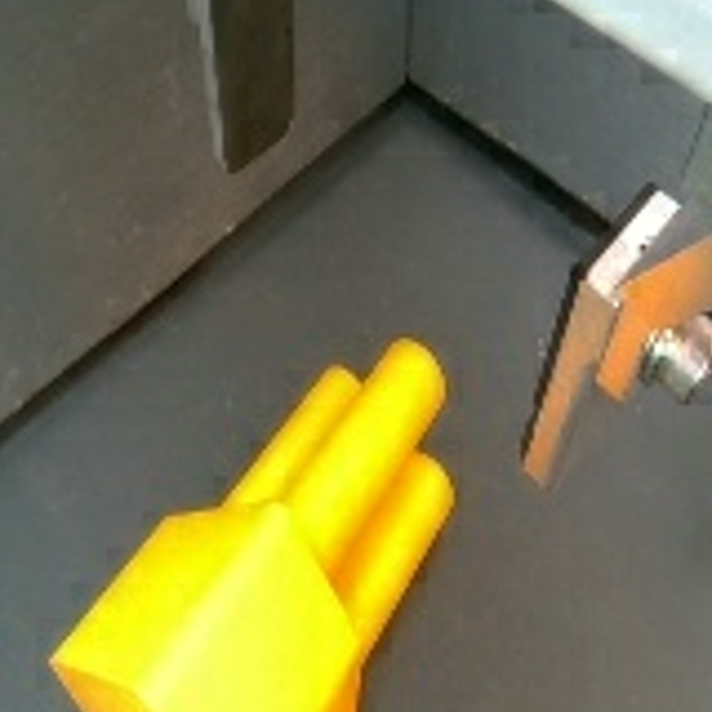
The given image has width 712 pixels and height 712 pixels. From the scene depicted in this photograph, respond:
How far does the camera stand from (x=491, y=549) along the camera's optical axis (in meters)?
0.214

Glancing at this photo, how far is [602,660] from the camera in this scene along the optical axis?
0.197 meters

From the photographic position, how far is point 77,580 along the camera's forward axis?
0.206 meters

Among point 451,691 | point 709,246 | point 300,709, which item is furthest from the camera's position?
point 451,691

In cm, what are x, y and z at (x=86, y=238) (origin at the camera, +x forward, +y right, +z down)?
(24.0, -9.3, -3.0)

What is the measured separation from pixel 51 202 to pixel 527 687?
0.625ft

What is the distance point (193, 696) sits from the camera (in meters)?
0.126

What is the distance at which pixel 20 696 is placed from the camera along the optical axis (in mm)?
188

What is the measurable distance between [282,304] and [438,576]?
99mm

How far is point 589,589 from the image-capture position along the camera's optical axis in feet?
0.684

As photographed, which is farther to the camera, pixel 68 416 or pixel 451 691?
pixel 68 416

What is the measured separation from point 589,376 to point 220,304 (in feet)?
0.567

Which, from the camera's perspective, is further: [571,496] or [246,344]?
[246,344]

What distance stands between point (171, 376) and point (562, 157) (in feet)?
0.546

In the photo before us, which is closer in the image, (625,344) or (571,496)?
(625,344)

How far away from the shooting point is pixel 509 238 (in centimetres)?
28.4

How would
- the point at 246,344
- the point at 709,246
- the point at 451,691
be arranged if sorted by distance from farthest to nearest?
1. the point at 246,344
2. the point at 451,691
3. the point at 709,246

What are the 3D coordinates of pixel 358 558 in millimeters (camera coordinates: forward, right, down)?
(183, 1, 40)

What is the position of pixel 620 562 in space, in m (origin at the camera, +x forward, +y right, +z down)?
(0.213, 0.081, 0.048)

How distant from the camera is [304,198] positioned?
0.960 ft

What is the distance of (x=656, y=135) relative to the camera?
269 mm

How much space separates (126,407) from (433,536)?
10.9 cm

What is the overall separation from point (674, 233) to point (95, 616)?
0.141 metres
